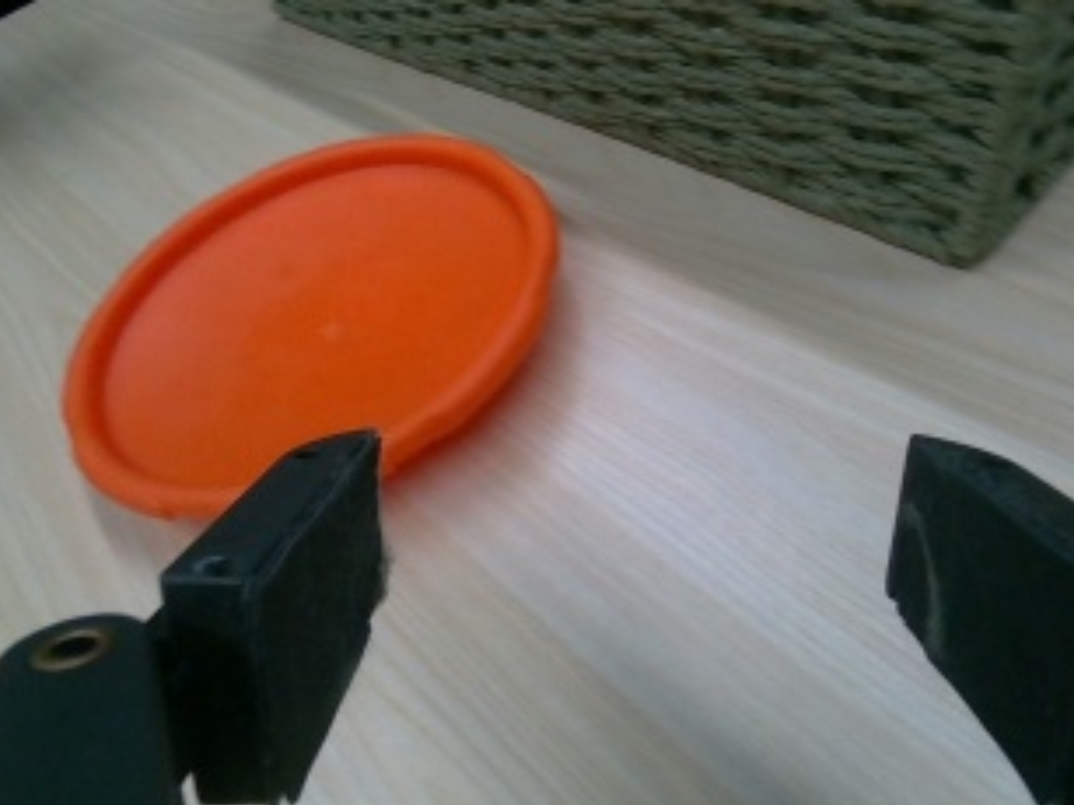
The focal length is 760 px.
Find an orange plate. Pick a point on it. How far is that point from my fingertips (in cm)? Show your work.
Where the fingertips would meet: at (622, 464), depth ≈ 11.2 cm
Orange plate: at (330, 306), depth ≈ 24.1 cm
Ahead = object depth - fingertip depth = 24.1 - 11.2 = 12.9 cm
Right of the fingertips ≈ -8.2 cm
Down from the fingertips ≈ -4.3 cm
Straight-line distance = sqrt(ahead^2 + right^2 + down^2) = sqrt(12.9^2 + (-8.2)^2 + (-4.3)^2) = 15.9 cm
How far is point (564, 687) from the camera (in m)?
0.158
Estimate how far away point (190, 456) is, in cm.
20.6
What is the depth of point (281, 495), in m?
0.078
